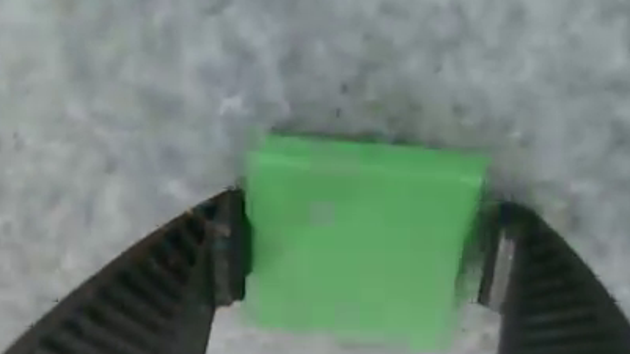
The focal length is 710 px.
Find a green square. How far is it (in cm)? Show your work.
Location: (363, 241)
Edges: (250, 228), (474, 254)
Size in the image = √((474 − 250)² + (254 − 228)²) = 226 px
Real size ≈ 4.0 cm
Depth = focal length × real size ÷ size in the image = 710 × 4.0 ÷ 226 = 12.6 cm
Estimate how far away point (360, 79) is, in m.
0.118
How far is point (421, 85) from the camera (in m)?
0.117
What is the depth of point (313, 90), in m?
0.120
